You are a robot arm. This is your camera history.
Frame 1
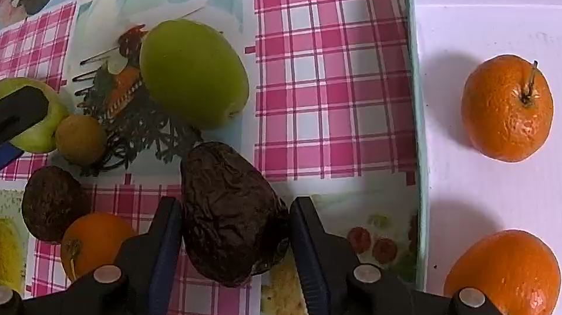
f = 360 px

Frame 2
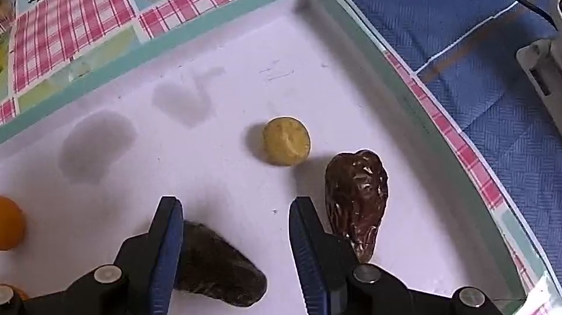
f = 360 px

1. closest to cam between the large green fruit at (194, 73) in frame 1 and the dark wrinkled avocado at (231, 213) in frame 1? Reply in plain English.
the dark wrinkled avocado
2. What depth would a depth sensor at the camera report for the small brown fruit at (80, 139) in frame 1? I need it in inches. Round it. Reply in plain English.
Somewhere near 6 inches.
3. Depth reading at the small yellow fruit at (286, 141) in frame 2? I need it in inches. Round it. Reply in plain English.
Depth: 7 inches.
